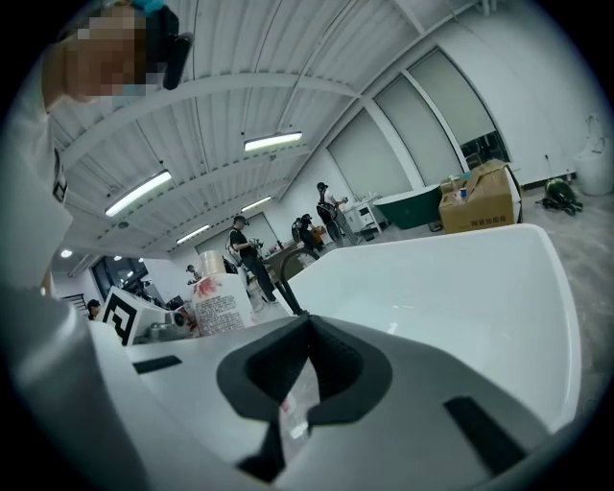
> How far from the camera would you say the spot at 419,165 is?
The spot at 419,165 sits about 2.22 m away.
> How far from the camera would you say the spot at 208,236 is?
The spot at 208,236 sits about 4.66 m away.
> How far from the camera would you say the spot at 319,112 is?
The spot at 319,112 sits about 2.51 m away.
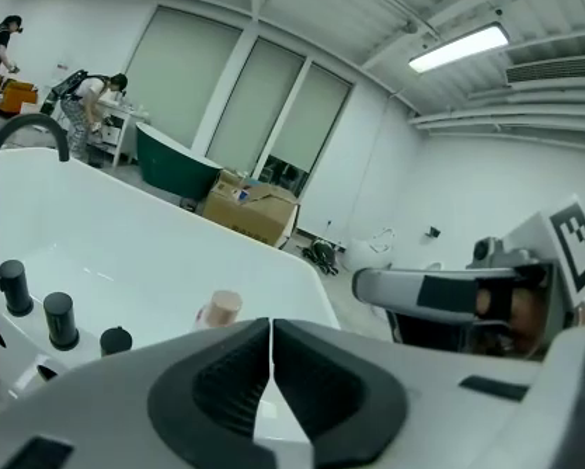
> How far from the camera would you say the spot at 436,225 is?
The spot at 436,225 sits about 2.75 m away.
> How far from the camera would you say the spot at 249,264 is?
The spot at 249,264 sits about 0.94 m away.
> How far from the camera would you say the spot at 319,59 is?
The spot at 319,59 sits about 2.71 m away.
